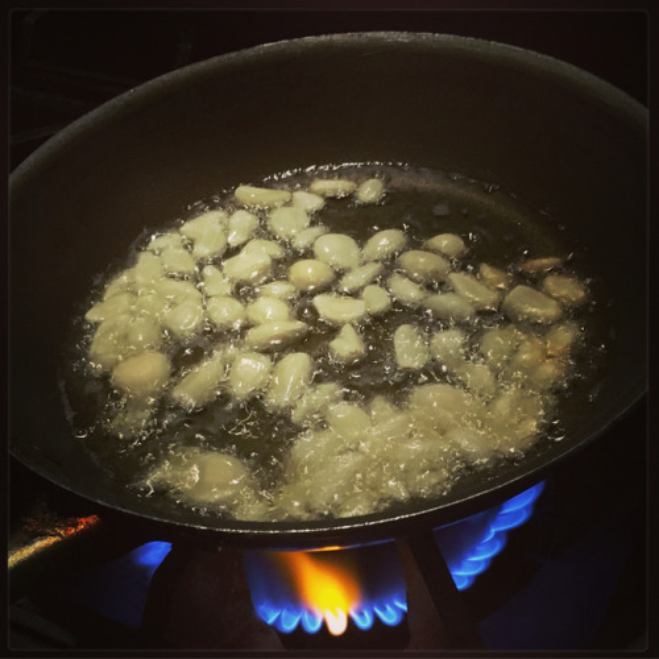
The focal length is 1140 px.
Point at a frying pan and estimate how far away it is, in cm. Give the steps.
Pixel: (305, 128)
Edges: (15, 281), (642, 154)
Size in the image = sqrt((642 - 15)^2 + (281 - 154)^2) = 640 px
Physical size: about 25.3 cm
Distance from the camera = focal length * physical size / size in the image = 1140 * 25.3 / 640 = 45.1 cm
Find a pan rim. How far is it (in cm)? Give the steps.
Pixel: (310, 42)
Edges: (352, 37), (352, 533)
Size in the image = 533 - 37 = 496 px
Physical size: about 18.5 cm
Distance from the camera = focal length * physical size / size in the image = 1140 * 18.5 / 496 = 42.5 cm
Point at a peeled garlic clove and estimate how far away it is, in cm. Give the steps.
Pixel: (440, 405)
Edges: (407, 401), (473, 410)
Size in the image = sqrt((473 - 407)^2 + (410 - 401)^2) = 67 px
Physical size: about 2.3 cm
Distance from the camera = focal length * physical size / size in the image = 1140 * 2.3 / 67 = 39.1 cm
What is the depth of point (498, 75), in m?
0.448
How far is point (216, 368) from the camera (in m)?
0.407
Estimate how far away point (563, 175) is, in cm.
45.3
